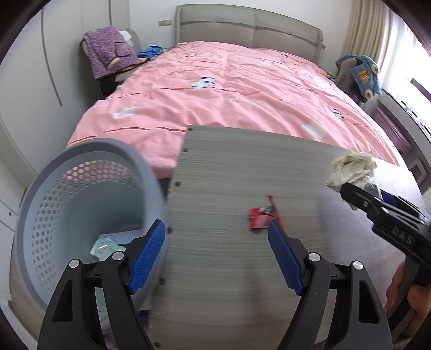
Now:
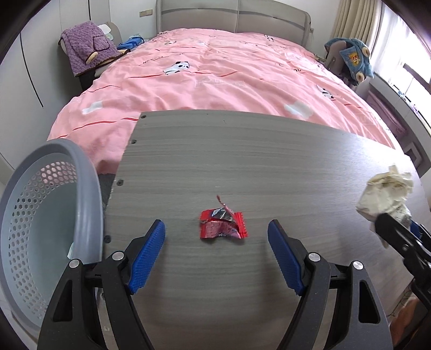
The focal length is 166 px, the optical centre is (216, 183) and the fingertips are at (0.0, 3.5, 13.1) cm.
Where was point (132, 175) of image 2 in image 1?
[186, 179]
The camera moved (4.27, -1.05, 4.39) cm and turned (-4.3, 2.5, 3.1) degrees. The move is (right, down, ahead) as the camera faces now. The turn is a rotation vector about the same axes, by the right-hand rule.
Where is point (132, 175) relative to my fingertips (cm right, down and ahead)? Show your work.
In image 1: (186, 179)
Lens distortion: too large to triangulate
Depth by eye ≈ 15.4 cm
Right of the camera ≈ -8.6 cm
Down from the camera ≈ -0.8 cm
Offset = (right, down, depth) − fingertips = (-8.6, -0.8, 15.4) − (0.0, 3.5, 13.1) = (-8.6, -4.3, 2.3) cm
Is that point where the fingertips would close? no
